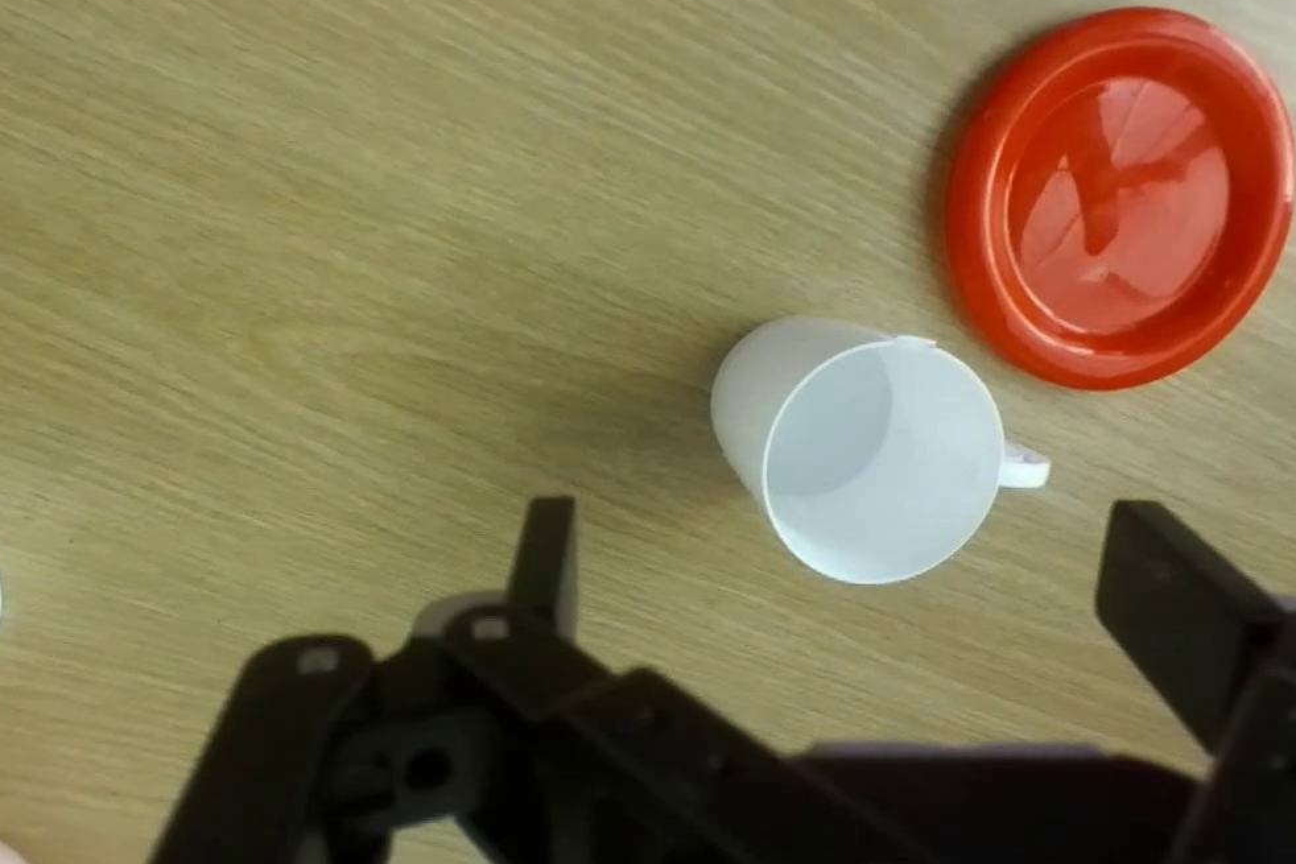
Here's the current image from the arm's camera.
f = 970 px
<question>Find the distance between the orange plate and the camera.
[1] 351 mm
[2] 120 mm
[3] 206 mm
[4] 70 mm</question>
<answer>1</answer>
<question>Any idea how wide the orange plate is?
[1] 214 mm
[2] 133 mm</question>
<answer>2</answer>
